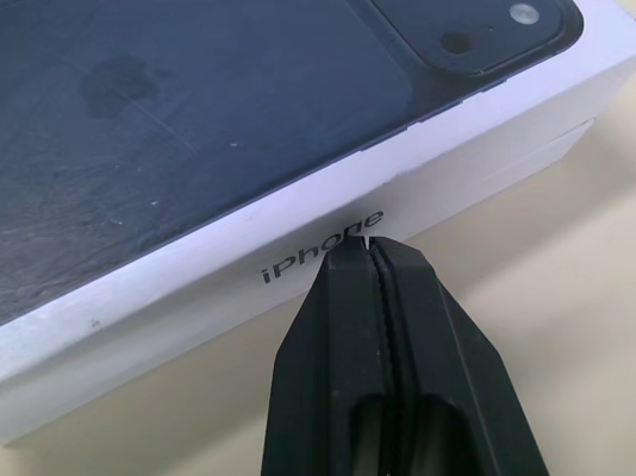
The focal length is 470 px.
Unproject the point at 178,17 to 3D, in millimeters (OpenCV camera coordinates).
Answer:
(-31, -48, 101)

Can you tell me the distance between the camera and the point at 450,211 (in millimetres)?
123

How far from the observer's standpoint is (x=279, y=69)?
0.312 ft

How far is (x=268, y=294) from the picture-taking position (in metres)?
0.106

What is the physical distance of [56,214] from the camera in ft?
0.275

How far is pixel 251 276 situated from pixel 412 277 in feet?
0.109

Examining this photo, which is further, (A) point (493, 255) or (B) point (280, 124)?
(A) point (493, 255)

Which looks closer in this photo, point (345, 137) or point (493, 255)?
point (345, 137)

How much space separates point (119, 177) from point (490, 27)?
0.082 meters

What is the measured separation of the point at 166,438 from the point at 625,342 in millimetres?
117

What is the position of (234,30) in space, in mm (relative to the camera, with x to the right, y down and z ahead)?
(-18, -45, 99)

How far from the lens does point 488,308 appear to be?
0.123 m

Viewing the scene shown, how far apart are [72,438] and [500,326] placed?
0.355ft

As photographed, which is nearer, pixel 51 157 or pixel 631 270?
pixel 51 157

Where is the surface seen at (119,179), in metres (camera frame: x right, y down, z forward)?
(-0.036, -0.011, 0.086)

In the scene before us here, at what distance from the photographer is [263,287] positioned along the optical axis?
0.101 metres

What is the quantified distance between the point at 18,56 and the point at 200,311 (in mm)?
67

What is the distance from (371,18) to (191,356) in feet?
0.290

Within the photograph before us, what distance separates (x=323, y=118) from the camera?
90 millimetres

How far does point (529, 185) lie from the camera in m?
0.138

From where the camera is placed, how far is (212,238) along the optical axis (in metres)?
0.081
